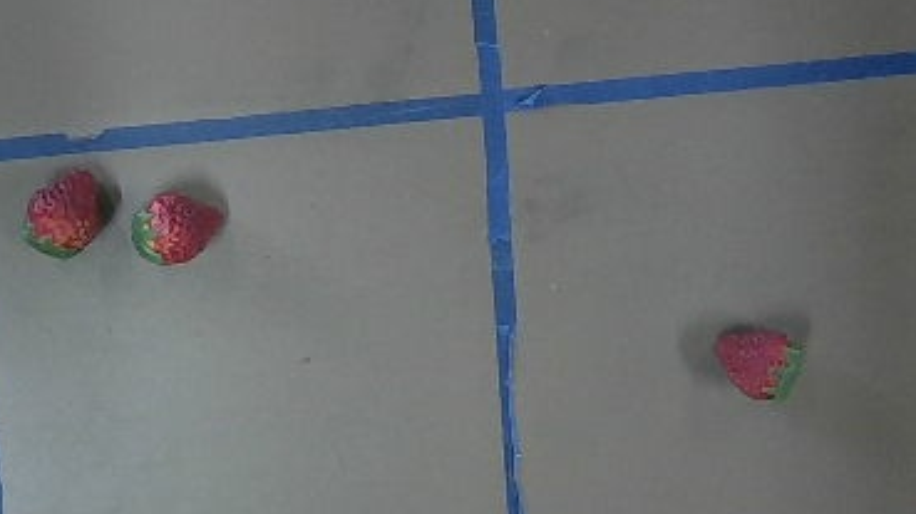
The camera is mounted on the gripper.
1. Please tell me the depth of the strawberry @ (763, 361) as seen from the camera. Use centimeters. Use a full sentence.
Looking through the camera, the strawberry @ (763, 361) is about 49.9 centimeters away.
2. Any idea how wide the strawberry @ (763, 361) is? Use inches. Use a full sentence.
The span of the strawberry @ (763, 361) from edge to edge is 1.3 inches.
